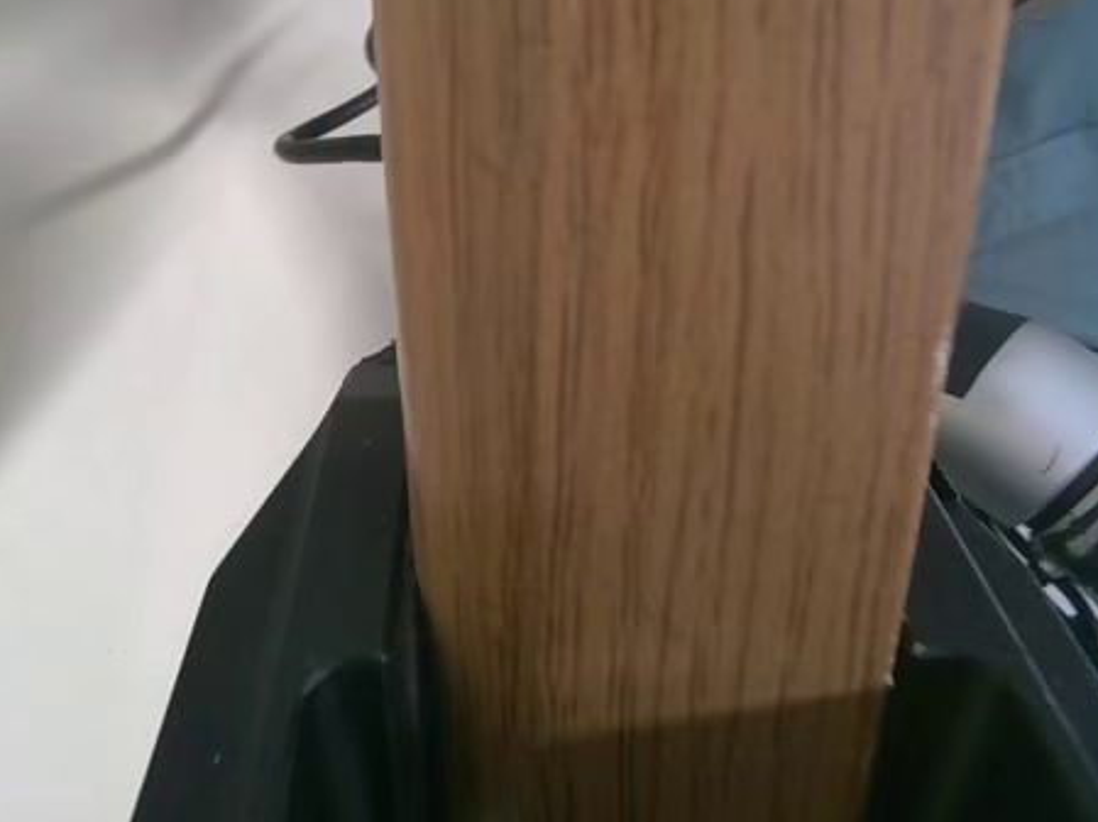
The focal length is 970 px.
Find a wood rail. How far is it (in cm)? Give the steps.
Location: (685, 250)
Edge pixels: (394, 273), (962, 273)
Size in the image = 962 − 394 = 568 px
Real size ≈ 3.4 cm
Depth = focal length × real size ÷ size in the image = 970 × 3.4 ÷ 568 = 5.8 cm
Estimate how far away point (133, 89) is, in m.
0.35
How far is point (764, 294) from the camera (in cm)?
5.7
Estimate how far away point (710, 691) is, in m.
0.06
